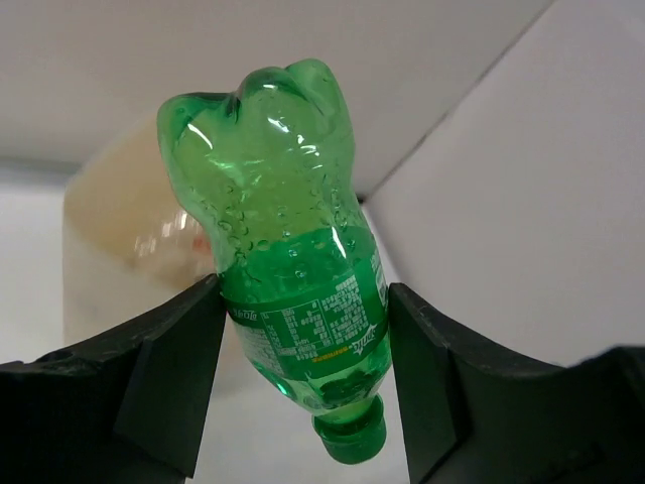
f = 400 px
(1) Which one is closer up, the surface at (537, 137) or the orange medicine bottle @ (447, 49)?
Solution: I can't tell, because I don't see any orange medicine bottle.
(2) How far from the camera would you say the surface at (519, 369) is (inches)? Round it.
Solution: 3 inches
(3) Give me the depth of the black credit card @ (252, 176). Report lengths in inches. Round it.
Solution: I can't find the black credit card in this picture.
